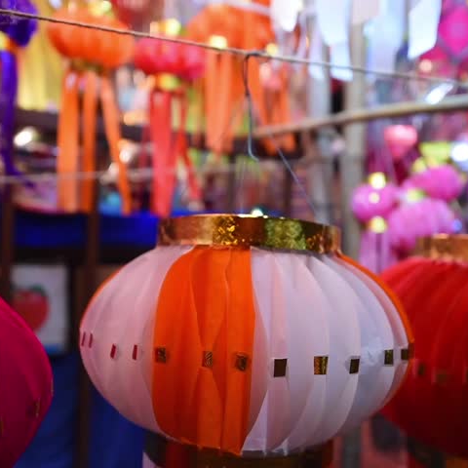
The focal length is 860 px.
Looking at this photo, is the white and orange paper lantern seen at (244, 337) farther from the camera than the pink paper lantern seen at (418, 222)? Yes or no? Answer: no
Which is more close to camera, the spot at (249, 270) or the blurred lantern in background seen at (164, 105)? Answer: the spot at (249, 270)
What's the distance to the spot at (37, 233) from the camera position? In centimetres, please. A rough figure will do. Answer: 171 cm
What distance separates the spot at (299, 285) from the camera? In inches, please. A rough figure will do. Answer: 34 in
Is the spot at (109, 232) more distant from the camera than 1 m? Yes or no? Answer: yes
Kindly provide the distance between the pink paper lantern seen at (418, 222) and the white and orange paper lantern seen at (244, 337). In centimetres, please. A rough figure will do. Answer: 98 cm
